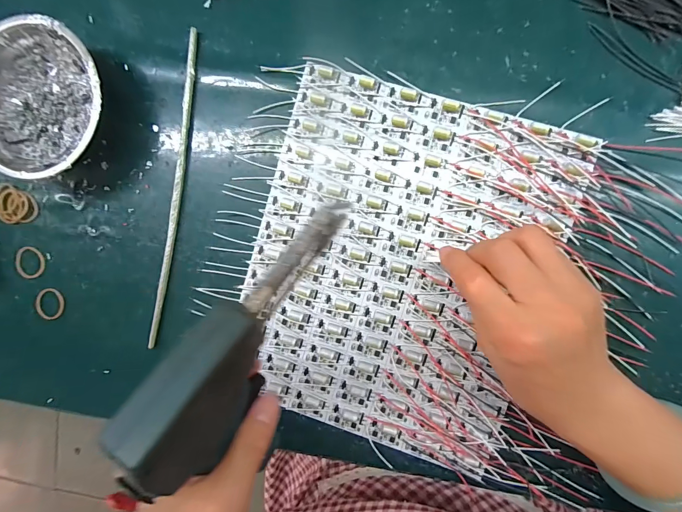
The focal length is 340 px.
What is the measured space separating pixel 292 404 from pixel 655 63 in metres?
0.395

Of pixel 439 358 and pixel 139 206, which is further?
pixel 139 206

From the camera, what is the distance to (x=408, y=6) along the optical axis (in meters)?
0.276

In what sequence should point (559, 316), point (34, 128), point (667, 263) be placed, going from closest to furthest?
1. point (559, 316)
2. point (667, 263)
3. point (34, 128)

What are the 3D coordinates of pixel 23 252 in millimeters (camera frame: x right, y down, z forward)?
(-307, -3, 334)

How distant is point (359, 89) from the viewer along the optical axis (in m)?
0.284

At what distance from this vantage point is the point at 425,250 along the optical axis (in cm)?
28.5

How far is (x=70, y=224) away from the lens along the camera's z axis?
32.7 cm

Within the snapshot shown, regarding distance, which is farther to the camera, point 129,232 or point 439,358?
point 129,232

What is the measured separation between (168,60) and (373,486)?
0.432m

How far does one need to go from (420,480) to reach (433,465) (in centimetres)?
4.7

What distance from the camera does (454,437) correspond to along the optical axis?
28.4 centimetres

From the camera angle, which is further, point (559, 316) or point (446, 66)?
point (446, 66)

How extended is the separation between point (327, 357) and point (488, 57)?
0.278 meters

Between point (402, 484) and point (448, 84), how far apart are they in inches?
14.03

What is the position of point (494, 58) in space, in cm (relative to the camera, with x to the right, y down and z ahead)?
(12.1, -15.5, 27.3)

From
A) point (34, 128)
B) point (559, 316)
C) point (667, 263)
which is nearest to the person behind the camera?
point (559, 316)

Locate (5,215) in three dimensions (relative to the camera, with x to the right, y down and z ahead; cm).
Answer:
(-32.0, -3.8, 33.0)

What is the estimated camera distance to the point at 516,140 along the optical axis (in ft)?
0.893

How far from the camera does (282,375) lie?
1.005ft

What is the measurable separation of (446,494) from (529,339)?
0.718ft

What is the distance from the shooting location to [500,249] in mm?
199

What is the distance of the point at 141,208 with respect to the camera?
319mm
